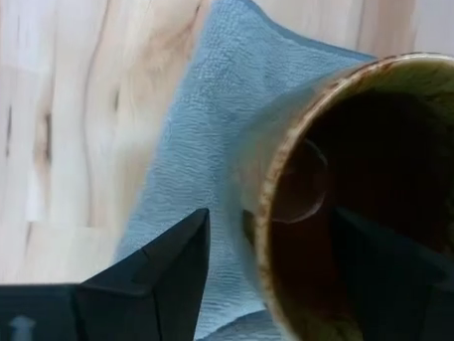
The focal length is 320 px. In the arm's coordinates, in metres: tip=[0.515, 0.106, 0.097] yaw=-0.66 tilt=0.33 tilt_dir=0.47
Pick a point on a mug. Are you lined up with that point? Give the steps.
Mug: pixel (395, 141)
Where the gripper would land: (234, 188)
Gap right in the image ≈ 0.068 m
Gap up in the image ≈ 0.027 m
Image right, in the arm's axes = (cos(yaw), sin(yaw)) = (cos(-0.66), sin(-0.66)) = (0.790, -0.613)
Image up, in the arm's axes = (-sin(yaw), cos(yaw)) = (0.613, 0.790)
Move = gap right × image right + gap up × image up = 0.068 × (0.790, -0.613) + 0.027 × (0.613, 0.790) = (0.070, -0.020) m
New position = tip + move = (0.515, 0.106) + (0.070, -0.020) = (0.585, 0.086) m
Length of the move = √(0.070² + (-0.020)²) = 0.073 m
Lined up (within 0.02 m)? 0.073 ≥ 0.02, so no
